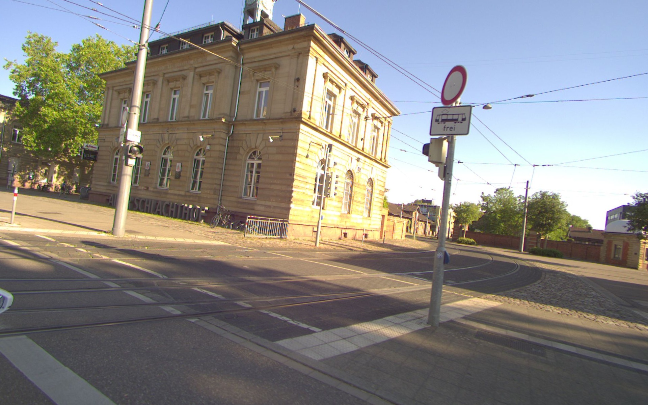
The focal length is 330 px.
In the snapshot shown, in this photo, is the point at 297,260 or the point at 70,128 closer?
the point at 297,260

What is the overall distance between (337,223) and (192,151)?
393 inches

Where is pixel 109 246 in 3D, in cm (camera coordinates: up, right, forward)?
(-88, -571, 882)

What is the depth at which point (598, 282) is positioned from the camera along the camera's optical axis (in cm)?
1687

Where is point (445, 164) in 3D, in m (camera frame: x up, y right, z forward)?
(0.73, 1.92, 5.33)

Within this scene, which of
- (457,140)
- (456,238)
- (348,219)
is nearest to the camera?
(457,140)

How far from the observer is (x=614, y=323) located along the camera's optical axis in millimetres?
6884

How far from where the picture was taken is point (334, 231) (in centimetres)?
2074

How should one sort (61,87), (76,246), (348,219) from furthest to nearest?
(61,87), (348,219), (76,246)

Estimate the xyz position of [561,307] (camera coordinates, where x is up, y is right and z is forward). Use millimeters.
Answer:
(-2190, 5577, 7862)

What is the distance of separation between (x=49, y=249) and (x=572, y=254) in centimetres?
5158

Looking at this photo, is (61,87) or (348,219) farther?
(61,87)

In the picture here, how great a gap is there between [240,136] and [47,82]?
3717 centimetres

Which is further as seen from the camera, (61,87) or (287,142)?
(61,87)

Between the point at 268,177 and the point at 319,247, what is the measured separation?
4.98 m

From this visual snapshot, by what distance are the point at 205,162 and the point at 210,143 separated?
1096 millimetres

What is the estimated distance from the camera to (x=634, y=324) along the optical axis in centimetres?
706

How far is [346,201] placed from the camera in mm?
22270

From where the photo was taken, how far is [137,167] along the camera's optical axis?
24289mm

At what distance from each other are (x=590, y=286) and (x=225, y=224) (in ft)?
57.6

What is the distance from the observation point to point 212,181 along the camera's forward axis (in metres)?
19.3

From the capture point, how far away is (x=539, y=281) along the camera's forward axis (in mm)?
13567

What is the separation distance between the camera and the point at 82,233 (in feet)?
33.3
